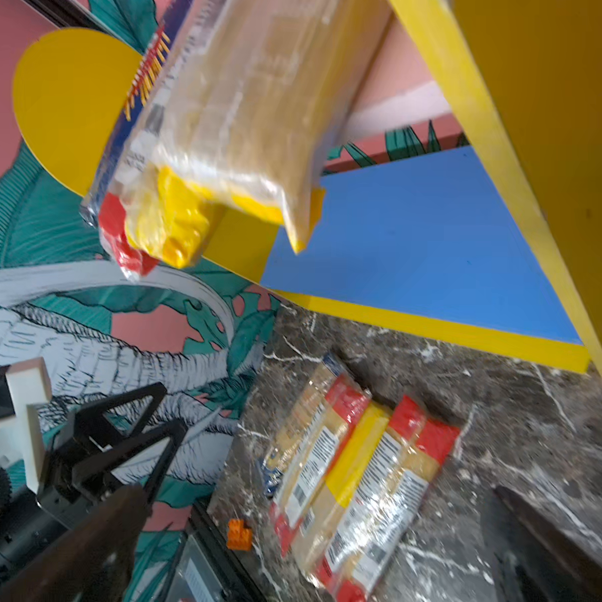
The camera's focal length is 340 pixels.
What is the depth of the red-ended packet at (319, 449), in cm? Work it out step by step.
Real size ≈ 28.0 cm
Endpoints: (275, 531), (355, 383)
Apparent size = sqrt((355 - 275)^2 + (531 - 383)^2) = 168 px
Distance from the camera = focal length * real size / apparent size = 340 * 28.0 / 168 = 56.7 cm
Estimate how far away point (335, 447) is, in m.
0.528
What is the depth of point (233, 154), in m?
0.112
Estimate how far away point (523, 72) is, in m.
0.109
